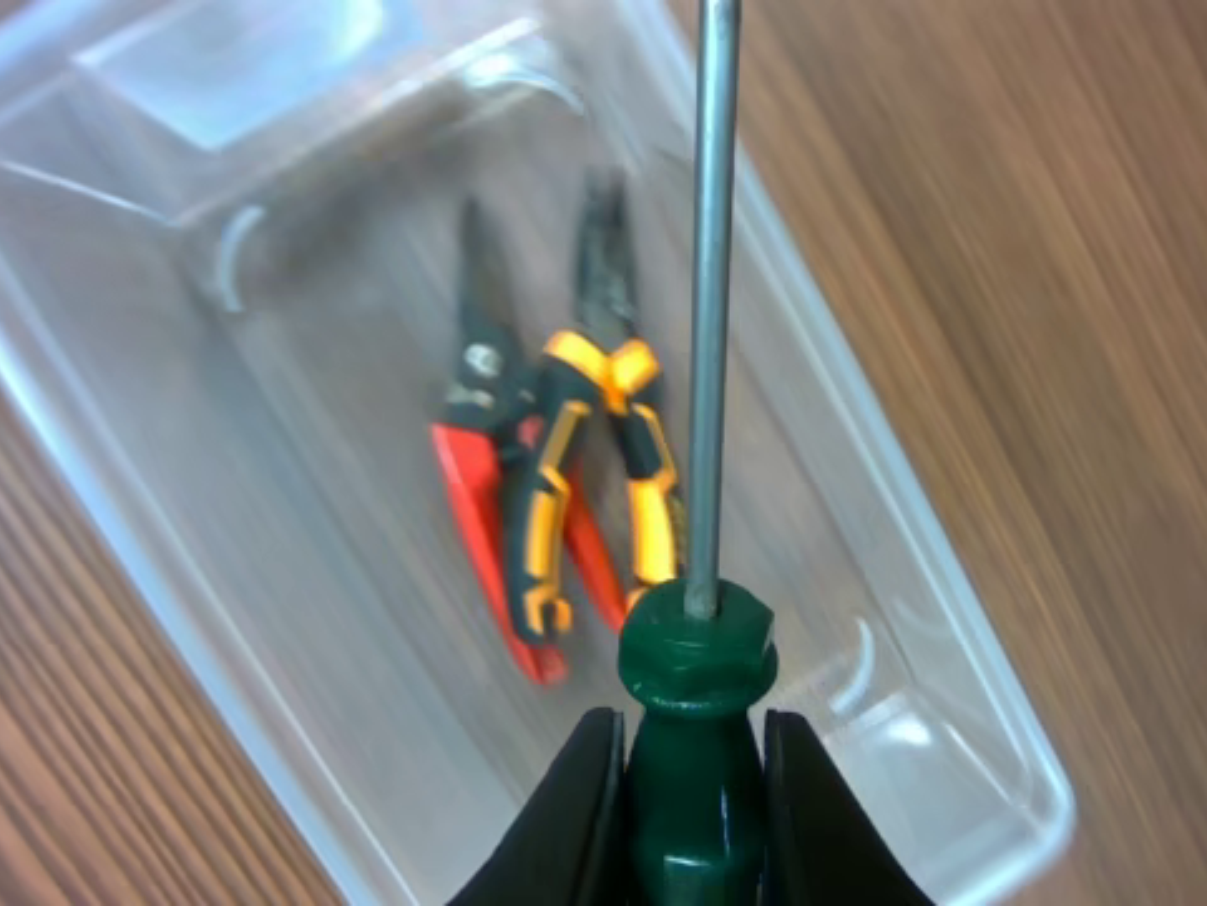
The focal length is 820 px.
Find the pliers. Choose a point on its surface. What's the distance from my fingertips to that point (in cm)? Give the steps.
Where the fingertips would meet: pixel (695, 750), depth ≈ 9.5 cm
Pliers: pixel (521, 406), depth ≈ 28.6 cm
Ahead = object depth − fingertip depth = 28.6 − 9.5 = 19.1 cm
Right of the fingertips ≈ -6.1 cm
Down from the fingertips ≈ -5.0 cm
Distance = √(ahead² + right² + down²) = √(19.1² + (-6.1)² + (-5.0)²) = 20.7 cm
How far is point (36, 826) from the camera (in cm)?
30.4
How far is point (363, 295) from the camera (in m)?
0.293
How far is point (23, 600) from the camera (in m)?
0.296
